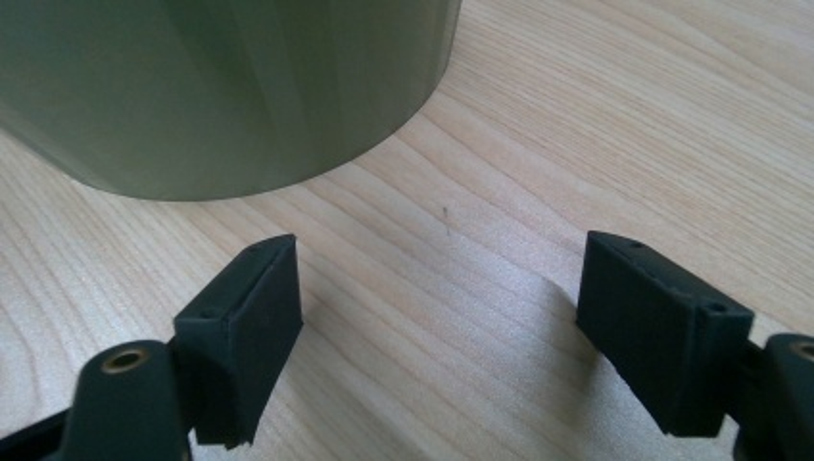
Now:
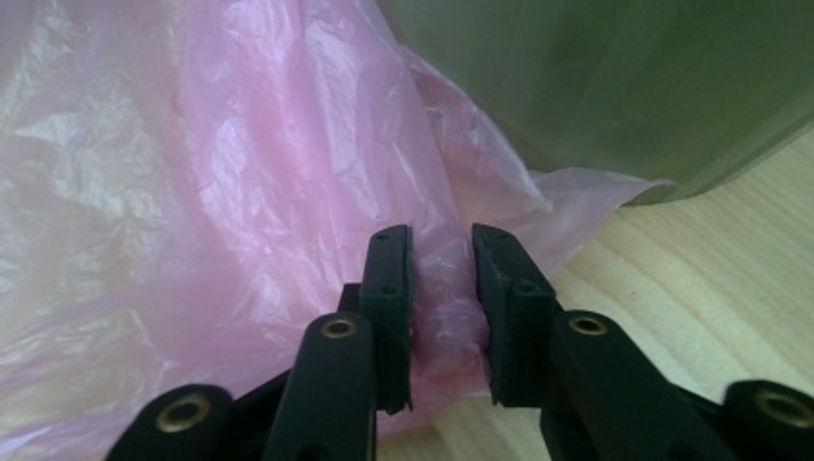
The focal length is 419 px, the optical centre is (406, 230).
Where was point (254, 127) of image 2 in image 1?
out of view
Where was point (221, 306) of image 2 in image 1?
out of view
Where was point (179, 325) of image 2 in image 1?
out of view
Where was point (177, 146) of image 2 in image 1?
out of view
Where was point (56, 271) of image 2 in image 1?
out of view
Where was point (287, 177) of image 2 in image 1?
out of view
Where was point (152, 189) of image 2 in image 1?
out of view
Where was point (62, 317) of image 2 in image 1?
out of view
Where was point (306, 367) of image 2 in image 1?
on the gripper
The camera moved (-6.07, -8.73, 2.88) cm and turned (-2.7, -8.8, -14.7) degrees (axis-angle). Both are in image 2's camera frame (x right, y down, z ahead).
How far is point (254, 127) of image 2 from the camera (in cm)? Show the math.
In image 1: out of view, so can't triangulate
Depth by eye ≈ 13.4 cm
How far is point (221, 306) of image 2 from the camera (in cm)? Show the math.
In image 1: out of view, so can't triangulate
Depth by eye ≈ 9.7 cm
